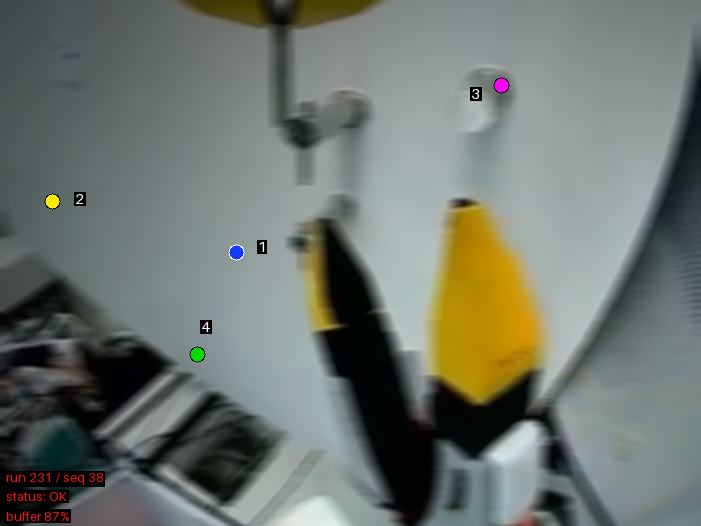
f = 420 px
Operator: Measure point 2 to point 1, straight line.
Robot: approximately 45.3 cm
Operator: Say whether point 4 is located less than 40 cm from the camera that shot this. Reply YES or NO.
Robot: NO
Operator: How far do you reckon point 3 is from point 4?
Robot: approximately 52.7 cm
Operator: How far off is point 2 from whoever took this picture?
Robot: approximately 58.6 cm
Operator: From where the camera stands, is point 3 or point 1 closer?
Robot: point 3
